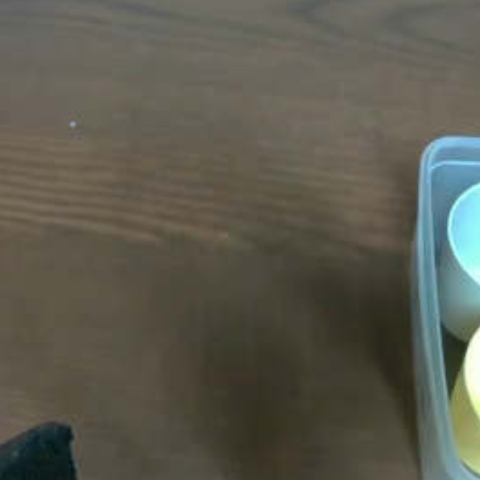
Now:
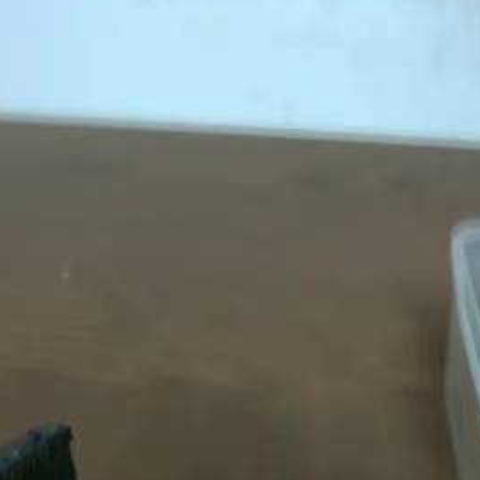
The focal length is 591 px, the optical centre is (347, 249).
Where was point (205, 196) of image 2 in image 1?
[192, 31]
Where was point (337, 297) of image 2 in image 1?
[322, 159]
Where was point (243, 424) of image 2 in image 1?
[240, 286]
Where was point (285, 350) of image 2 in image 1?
[274, 214]
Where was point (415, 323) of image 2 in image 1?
[390, 188]
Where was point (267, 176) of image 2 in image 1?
[254, 5]
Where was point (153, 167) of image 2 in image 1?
out of view
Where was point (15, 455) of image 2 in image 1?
on the gripper
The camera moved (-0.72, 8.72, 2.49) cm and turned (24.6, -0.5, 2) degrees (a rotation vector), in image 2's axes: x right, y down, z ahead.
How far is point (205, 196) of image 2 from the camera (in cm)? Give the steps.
Same point in image 1: (192, 31)
Lens distortion: small
Without the rotation = (192, 31) rotated by (-24.6, 0.5, -2) degrees = (204, 299)
Shift in y = 299 − 196 = 103 px
Pixels from centre = 299 − 249 = 50 px
Depth = (focal length × move down − pixels from centre × move ahead) ÷ shift = (591 × 8.72 − 50 × 2.49) ÷ 103 = (5153.52 − 124.5) ÷ 103 = 5029.02 ÷ 103 = 48.8 cm
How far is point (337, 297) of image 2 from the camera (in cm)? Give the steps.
Same point in image 1: (322, 159)
Lens distortion: small
Without the rotation = (322, 159) rotated by (-24.6, 0.5, -2) degrees = (328, 419)
Shift in y = 419 − 297 = 122 px
Pixels from centre = 419 − 249 = 170 px
Depth = (focal length × move down − pixels from centre × move ahead) ÷ shift = (591 × 8.72 − 170 × 2.49) ÷ 122 = (5153.52 − 423.3) ÷ 122 = 4730.22 ÷ 122 = 38.8 cm
